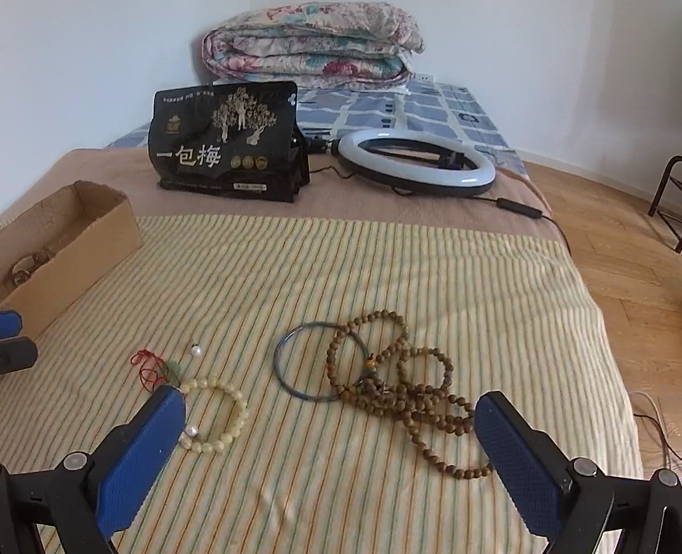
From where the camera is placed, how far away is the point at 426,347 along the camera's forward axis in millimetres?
260

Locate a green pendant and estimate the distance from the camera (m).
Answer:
(153, 367), 0.240 m

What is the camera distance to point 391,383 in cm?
24.2

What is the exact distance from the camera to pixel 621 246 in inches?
40.04

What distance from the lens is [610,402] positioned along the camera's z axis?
0.728ft

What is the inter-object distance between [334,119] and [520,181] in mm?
458

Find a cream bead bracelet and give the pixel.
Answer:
(222,413)

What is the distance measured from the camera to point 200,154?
433 millimetres

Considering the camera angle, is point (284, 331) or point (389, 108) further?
point (389, 108)

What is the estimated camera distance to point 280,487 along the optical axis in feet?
0.602

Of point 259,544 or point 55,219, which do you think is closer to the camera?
point 259,544

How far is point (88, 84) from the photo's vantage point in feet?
1.982

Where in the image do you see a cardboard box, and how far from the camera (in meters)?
[96,234], 0.290 meters

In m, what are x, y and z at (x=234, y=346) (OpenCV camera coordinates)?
(-0.083, 0.054, 0.261)

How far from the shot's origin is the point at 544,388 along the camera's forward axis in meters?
0.235

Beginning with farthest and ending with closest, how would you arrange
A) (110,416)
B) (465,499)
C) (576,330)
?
1. (576,330)
2. (110,416)
3. (465,499)

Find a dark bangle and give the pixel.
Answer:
(307, 367)

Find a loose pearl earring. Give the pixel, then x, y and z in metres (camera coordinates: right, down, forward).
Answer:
[196,348], at (-0.112, 0.056, 0.252)

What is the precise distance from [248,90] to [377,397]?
37.6 cm

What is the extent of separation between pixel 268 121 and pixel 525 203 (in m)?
0.384

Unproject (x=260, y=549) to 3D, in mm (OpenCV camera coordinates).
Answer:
(-44, 155, 151)

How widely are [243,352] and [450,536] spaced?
0.646ft
